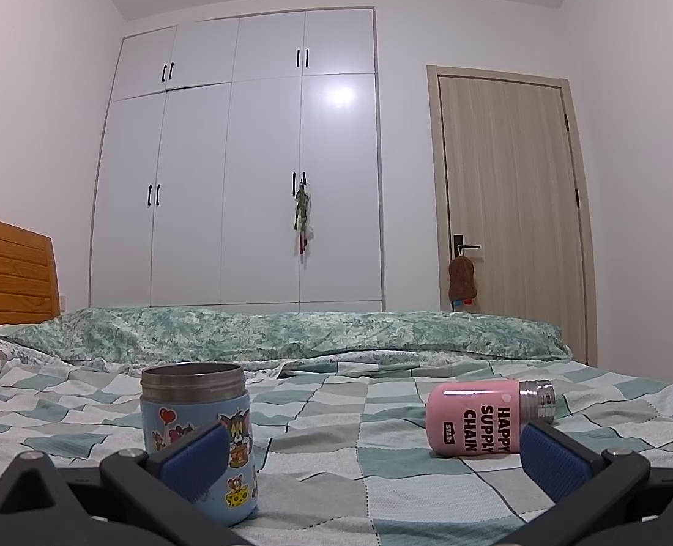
Prompt: Please report the distance between the lens and pixel x=364, y=330. Reply in plain English.
Response: I'd estimate 119cm.

Prompt: Please report the distance between the lens and pixel x=364, y=81. Reply in plain English.
Response: I'd estimate 253cm.

Prompt: Please report the distance between the lens and pixel x=346, y=80. Reply in plain English.
Response: I'd estimate 253cm.

Prompt: Please report the distance between the lens and pixel x=163, y=98. Reply in plain English.
Response: I'd estimate 257cm.

Prompt: Please report the distance between the lens and pixel x=133, y=303. Reply in plain English.
Response: I'd estimate 243cm.

Prompt: Please report the distance between the lens and pixel x=572, y=49. Reply in plain English.
Response: I'd estimate 242cm.

Prompt: What is the distance between the camera and pixel x=460, y=149? Reply in plain English.
Response: About 245cm from the camera.

